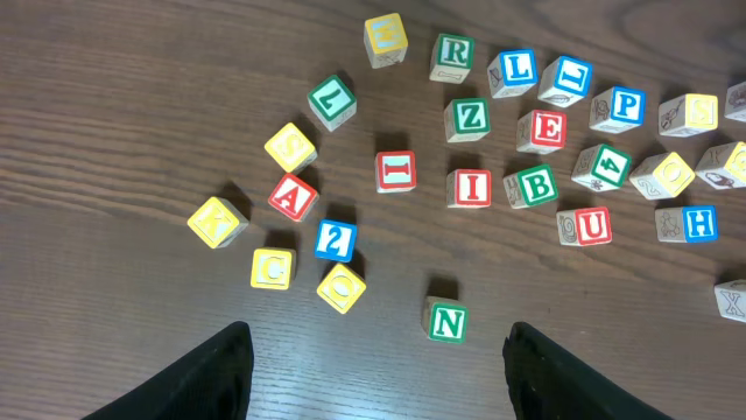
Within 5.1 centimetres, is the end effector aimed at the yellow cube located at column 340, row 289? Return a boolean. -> false
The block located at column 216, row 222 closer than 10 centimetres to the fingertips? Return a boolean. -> false
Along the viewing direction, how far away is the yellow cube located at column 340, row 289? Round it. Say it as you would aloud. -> thirty centimetres
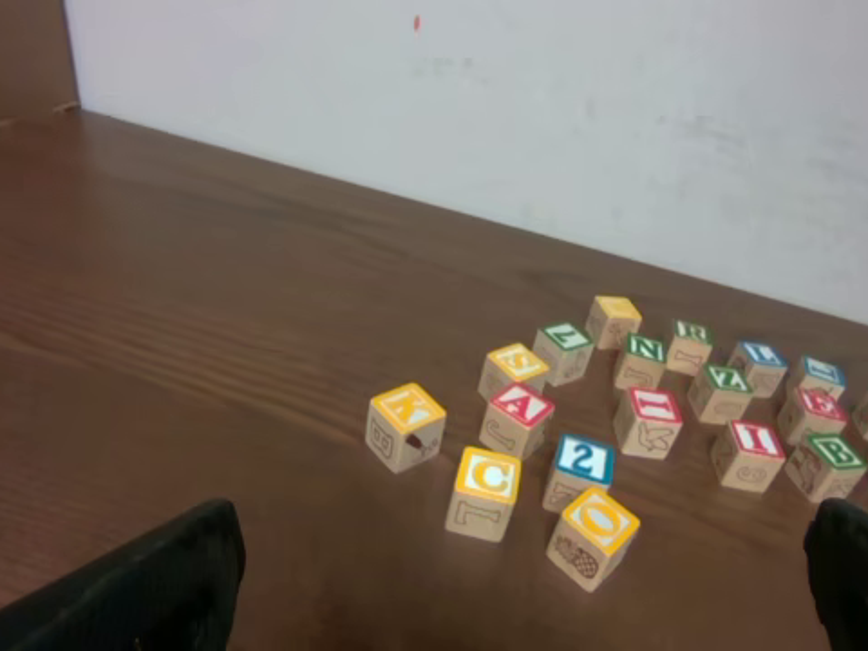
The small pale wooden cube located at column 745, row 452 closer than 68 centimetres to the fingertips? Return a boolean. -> true
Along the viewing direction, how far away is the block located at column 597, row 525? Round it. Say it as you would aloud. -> twenty-seven centimetres
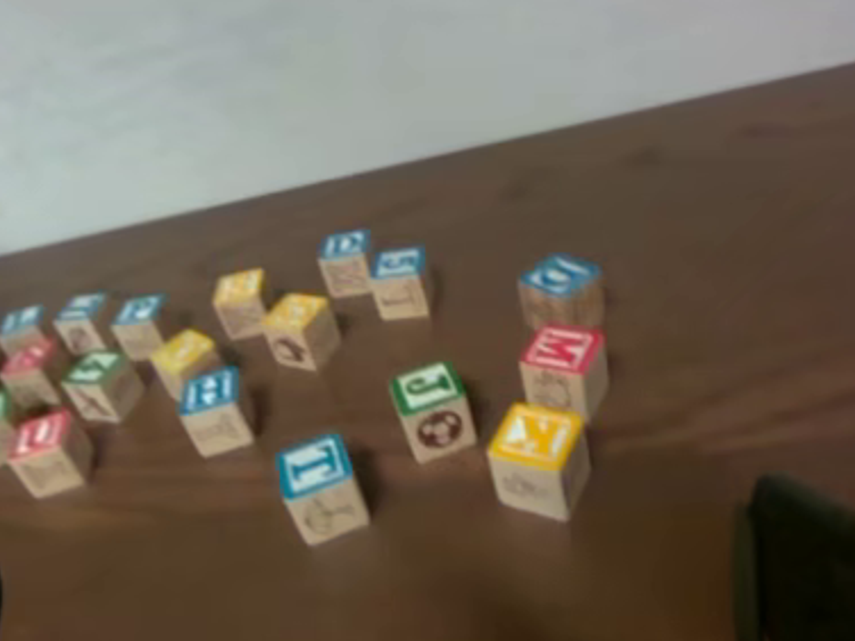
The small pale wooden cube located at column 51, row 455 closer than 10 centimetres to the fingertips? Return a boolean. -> false
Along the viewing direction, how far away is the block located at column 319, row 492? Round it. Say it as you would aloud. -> thirty-one centimetres
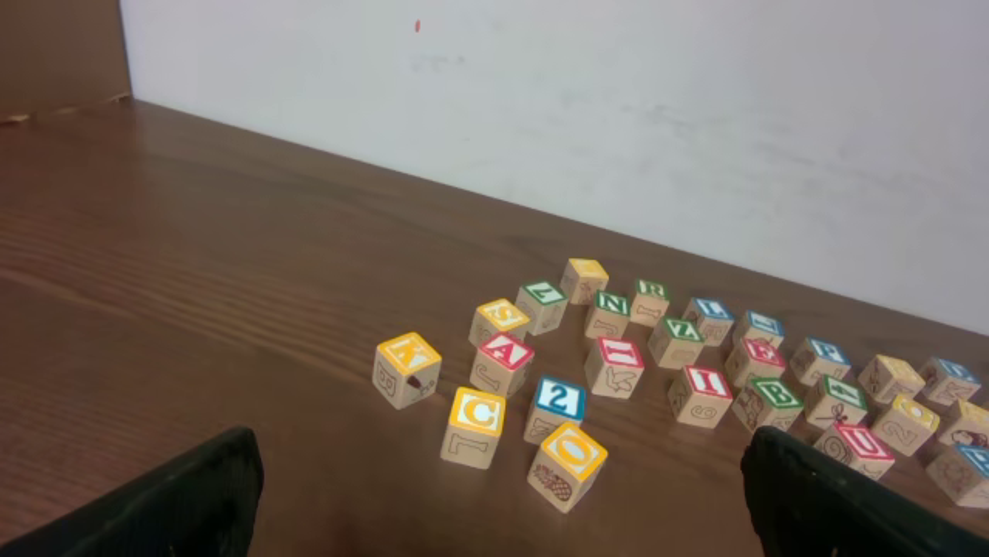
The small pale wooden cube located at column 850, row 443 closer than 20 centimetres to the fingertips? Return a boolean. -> false
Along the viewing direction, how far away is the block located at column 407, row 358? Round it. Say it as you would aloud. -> thirty centimetres
